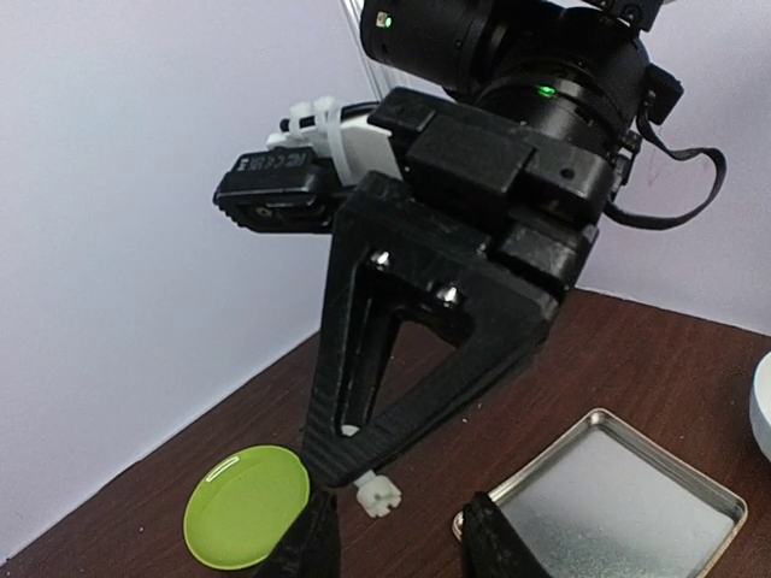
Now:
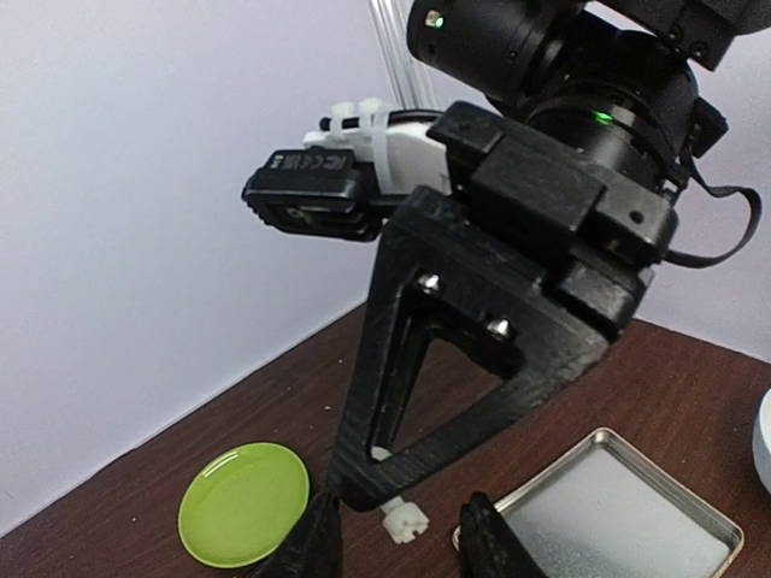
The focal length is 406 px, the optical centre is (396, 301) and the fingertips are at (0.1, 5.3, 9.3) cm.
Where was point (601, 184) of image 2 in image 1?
[531, 147]
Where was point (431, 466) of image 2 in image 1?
[398, 436]
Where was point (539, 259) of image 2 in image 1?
[482, 227]
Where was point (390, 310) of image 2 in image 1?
[347, 288]
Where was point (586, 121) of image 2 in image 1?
[529, 96]
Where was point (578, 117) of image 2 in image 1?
[522, 93]
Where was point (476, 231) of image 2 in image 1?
[421, 207]
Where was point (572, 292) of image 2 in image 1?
[513, 252]
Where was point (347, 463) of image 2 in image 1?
[319, 440]
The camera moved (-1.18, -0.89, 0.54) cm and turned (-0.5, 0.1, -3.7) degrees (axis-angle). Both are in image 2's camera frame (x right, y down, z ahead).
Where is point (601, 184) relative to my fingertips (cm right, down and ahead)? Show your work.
Match in image 1: (531, 147)
Lens distortion: too large to triangulate
Depth ≈ 7.7 cm
Right of the camera ≈ 4.4 cm
Down from the camera ≈ -2.5 cm
Offset = (right, down, depth) - fingertips = (4.4, -2.5, 7.7) - (0.1, 5.3, 9.3) = (4.3, -7.8, -1.6) cm
Would the fingertips close on that exact spot? no
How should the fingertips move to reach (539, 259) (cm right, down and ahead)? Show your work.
Match in image 1: (482, 227)
Lens distortion: small
With the camera's turn undone = (482, 227) rotated by (0.5, -0.1, 3.7) degrees = (486, 229)
Disparity in x = 486 - 539 = -53 px
Pixels from centre = 486 - 396 = 90 px
Depth = (focal length * move right - pixels from centre * move ahead) / disparity = (406 * (-1.18) - 90 * 0.54) / (-53) = (-479.08 - 48.6) / (-53) = -527.68 / (-53) = 10.0 cm
Right of the camera ≈ 3.7 cm
Down from the camera ≈ -1.1 cm
Offset = (right, down, depth) - fingertips = (3.7, -1.1, 10.0) - (0.1, 5.3, 9.3) = (3.6, -6.4, 0.7) cm
Would the fingertips close on that exact spot? no
